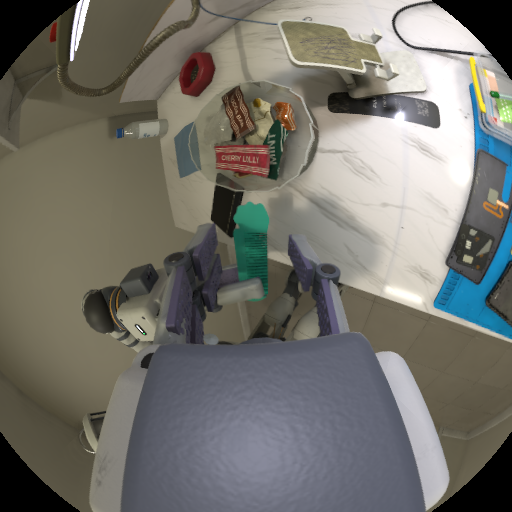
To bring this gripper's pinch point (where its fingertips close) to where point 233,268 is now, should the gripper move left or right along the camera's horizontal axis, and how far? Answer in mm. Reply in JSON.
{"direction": "left", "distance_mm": 21}

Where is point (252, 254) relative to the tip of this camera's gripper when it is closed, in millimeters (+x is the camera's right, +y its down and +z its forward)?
(-2, -3, 39)

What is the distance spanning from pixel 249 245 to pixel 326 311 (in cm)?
10.4

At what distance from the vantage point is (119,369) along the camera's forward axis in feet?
3.54

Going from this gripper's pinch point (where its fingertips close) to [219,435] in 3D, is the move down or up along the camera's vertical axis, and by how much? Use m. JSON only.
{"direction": "down", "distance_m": 0.016}

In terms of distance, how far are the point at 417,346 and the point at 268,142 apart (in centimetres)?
144.7

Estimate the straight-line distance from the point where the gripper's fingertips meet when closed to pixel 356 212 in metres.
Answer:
0.18

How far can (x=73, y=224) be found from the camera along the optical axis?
714 mm

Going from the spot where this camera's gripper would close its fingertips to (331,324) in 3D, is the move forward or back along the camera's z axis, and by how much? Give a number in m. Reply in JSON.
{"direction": "back", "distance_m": 0.066}

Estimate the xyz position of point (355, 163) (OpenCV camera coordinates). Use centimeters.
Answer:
(13.0, -12.1, 20.0)

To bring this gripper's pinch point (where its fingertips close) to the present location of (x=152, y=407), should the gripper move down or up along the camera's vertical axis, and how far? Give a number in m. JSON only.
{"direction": "down", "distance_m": 0.015}

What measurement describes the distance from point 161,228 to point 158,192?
0.25 m

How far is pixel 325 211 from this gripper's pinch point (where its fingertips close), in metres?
0.18

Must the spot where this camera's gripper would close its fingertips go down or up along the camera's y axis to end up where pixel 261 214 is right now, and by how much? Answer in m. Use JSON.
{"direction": "up", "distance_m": 0.036}

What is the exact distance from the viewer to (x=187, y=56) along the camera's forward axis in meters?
0.25

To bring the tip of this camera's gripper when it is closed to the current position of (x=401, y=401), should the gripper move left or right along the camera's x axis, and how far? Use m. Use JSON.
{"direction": "right", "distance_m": 0.034}

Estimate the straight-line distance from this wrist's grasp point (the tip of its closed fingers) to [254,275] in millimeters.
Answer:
54

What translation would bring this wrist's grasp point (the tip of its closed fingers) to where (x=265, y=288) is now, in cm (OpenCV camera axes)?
(1.1, 3.3, 6.0)

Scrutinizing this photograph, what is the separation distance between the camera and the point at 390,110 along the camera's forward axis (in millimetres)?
133

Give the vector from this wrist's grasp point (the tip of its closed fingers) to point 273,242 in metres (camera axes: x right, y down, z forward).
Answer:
(0.035, -0.028, 0.231)
